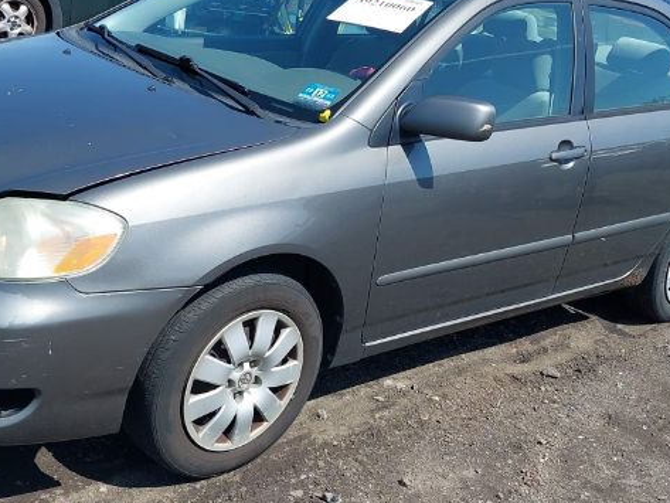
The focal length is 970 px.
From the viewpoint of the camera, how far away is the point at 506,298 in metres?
4.14

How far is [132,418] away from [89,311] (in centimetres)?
47

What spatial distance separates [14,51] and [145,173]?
133cm

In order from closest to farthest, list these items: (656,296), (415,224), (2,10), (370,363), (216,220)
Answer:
(216,220)
(415,224)
(370,363)
(656,296)
(2,10)

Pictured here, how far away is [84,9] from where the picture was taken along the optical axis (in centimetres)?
950

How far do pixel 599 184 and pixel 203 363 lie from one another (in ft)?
6.84

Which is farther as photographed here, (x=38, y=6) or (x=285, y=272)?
(x=38, y=6)

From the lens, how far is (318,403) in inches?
154

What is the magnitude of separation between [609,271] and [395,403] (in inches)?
53.5

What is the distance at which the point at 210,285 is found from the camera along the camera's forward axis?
2.96m

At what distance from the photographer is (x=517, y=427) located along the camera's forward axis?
4.02 m

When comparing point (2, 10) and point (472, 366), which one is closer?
point (472, 366)

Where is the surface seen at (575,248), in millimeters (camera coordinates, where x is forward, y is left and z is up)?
(4314, -1059, 14)

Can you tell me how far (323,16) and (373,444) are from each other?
66.9 inches

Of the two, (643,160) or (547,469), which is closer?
(547,469)

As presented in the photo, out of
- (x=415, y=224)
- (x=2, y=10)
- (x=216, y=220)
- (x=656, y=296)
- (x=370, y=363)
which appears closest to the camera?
(x=216, y=220)

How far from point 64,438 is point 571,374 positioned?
257 centimetres

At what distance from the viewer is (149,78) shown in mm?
3553

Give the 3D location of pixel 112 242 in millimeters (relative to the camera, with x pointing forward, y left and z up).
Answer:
(2718, 632, 24)

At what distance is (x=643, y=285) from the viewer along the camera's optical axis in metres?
5.08

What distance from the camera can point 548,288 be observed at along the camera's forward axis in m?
4.34

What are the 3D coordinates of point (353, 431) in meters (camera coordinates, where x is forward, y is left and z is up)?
(3.73, -0.07, -0.69)

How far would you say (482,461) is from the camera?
371 cm
